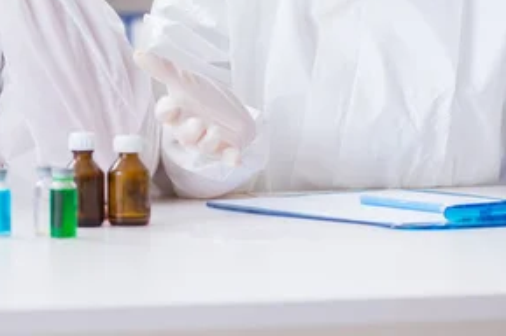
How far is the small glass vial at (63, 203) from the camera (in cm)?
268.8
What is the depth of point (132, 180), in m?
2.79
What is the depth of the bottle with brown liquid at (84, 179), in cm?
277.5
